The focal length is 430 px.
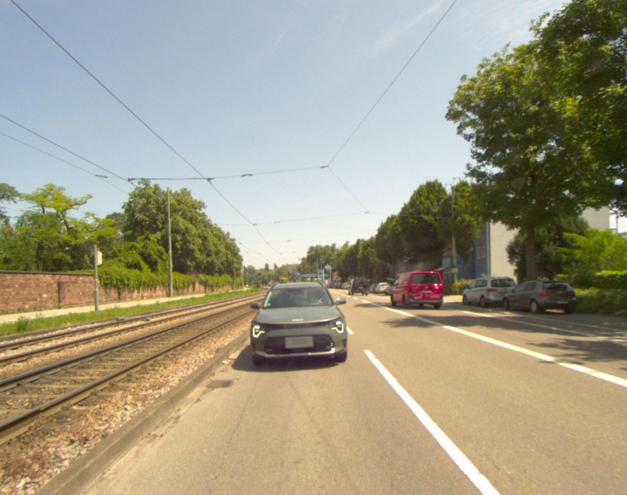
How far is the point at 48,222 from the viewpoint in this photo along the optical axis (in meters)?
49.2

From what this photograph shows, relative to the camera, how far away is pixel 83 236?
49.7 m

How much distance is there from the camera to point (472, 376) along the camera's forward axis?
6.93 metres

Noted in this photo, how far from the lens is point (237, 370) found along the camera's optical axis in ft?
27.1

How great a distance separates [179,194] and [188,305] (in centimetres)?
4807

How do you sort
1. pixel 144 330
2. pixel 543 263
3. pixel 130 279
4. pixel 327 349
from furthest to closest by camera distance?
pixel 130 279, pixel 543 263, pixel 144 330, pixel 327 349

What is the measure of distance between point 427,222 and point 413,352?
4311 centimetres

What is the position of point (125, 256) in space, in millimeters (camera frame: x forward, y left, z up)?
(37367, 16529, -953)

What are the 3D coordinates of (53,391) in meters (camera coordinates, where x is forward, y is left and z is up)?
(6.77, 4.29, -2.39)

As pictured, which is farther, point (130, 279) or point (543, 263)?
point (130, 279)

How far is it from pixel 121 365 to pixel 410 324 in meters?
9.82

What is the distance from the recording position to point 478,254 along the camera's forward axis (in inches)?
1804

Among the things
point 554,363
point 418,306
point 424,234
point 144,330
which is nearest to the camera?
point 554,363

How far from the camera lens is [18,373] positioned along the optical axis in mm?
8124

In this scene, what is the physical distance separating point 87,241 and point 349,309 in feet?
144

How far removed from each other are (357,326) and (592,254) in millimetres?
18739

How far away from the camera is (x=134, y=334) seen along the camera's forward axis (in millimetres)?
14661

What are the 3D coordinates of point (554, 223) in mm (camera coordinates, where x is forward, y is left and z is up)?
(25752, -14159, 1271)

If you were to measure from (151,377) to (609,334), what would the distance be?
12.7 metres

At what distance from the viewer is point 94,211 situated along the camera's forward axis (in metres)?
51.1

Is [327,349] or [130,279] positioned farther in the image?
[130,279]

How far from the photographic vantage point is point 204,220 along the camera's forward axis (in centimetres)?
7187

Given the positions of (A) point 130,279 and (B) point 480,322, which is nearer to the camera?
(B) point 480,322
